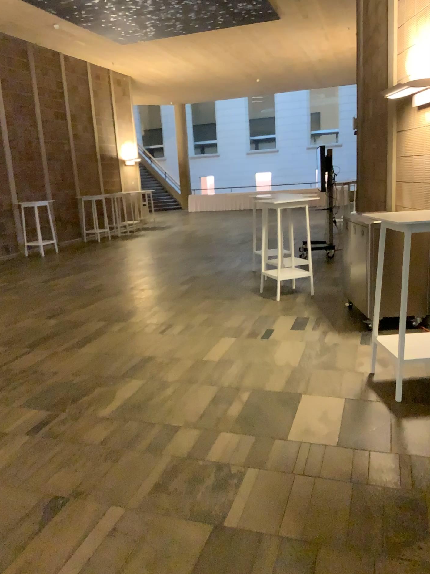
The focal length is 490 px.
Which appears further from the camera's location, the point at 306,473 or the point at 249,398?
the point at 249,398

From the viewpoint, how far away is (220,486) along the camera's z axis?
7.95ft

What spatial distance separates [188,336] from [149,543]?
105 inches

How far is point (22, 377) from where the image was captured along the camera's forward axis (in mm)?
3913

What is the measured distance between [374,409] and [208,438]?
1.07m

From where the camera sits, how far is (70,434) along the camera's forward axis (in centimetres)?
301

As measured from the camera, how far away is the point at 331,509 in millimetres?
2226

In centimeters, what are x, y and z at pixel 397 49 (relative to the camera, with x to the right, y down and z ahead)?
(176, -228, 466)

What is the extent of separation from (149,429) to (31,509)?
84 cm

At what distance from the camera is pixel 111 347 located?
14.6 feet

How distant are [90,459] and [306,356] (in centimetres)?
197

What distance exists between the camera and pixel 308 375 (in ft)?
12.0

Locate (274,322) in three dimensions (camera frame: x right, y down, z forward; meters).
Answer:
(0.60, 0.36, 4.91)

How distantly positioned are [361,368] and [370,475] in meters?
1.36

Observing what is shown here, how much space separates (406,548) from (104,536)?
4.15 ft

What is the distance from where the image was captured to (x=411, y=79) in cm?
457

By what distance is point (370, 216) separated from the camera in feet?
10.9

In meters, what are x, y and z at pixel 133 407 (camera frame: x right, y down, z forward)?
(-0.55, 0.81, 3.31)

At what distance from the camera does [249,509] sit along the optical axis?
7.38ft
